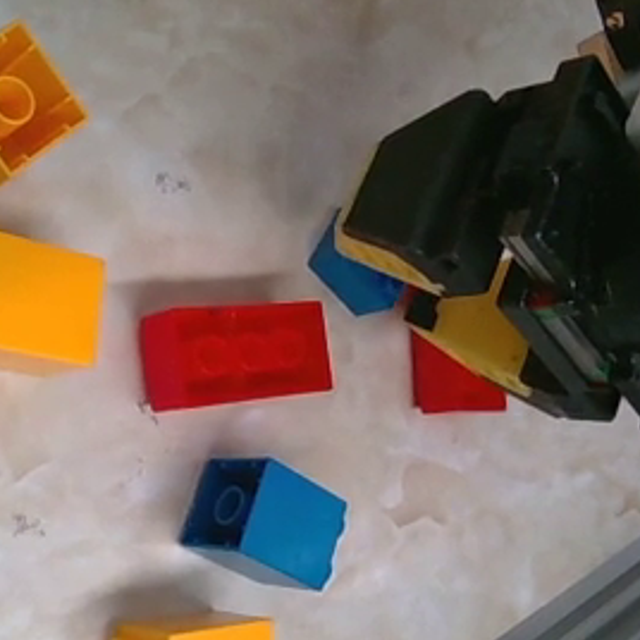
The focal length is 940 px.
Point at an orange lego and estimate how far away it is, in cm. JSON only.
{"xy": [13, 304], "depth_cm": 25.1}
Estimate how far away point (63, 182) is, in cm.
29.9
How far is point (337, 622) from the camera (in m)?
0.352
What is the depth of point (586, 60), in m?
0.254
